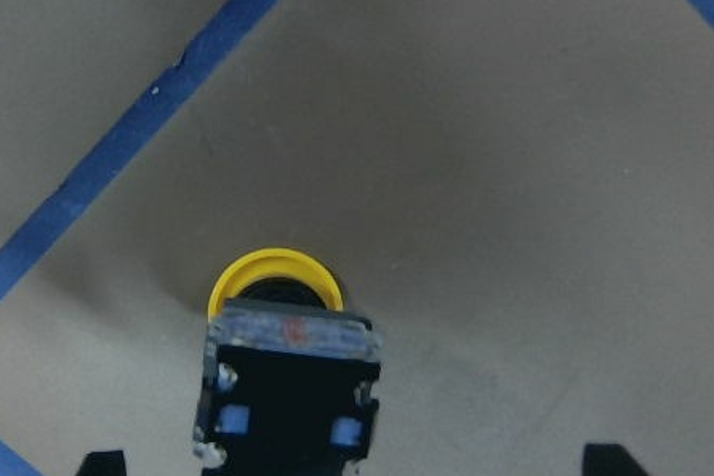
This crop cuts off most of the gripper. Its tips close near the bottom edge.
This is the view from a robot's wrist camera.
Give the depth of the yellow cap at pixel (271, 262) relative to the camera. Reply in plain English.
Roughly 21.2cm.
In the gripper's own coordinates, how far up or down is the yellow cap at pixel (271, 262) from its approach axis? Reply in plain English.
Should be 3.3cm up.
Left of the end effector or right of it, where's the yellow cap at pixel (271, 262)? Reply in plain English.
Going by the photo, left.
